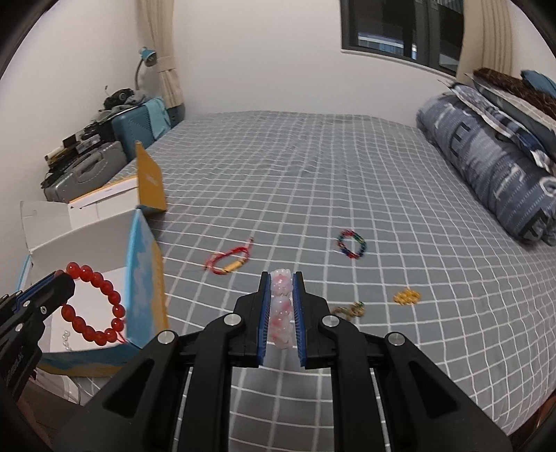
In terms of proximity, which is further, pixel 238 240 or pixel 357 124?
pixel 357 124

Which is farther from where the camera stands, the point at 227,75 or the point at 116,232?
the point at 227,75

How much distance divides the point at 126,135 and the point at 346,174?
3.399 ft

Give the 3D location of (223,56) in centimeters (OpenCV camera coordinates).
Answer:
(-33.9, -95.6, 89.0)

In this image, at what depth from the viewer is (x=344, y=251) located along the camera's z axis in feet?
1.263

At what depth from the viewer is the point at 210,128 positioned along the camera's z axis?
0.978 m

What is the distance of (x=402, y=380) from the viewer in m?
0.043

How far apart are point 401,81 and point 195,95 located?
119.4 cm

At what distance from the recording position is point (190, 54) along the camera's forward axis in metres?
0.873

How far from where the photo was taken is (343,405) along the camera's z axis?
0.039m

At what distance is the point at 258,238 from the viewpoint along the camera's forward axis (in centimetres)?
41.9

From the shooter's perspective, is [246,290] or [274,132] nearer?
[246,290]

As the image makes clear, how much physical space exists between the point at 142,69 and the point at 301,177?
1.325 meters

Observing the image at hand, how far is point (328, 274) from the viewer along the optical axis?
13.58 inches

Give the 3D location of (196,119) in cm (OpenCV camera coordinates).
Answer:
(-52.4, -64.4, 109.4)

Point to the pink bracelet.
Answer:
(281, 313)

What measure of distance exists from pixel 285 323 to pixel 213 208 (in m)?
0.441

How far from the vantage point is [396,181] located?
0.616m
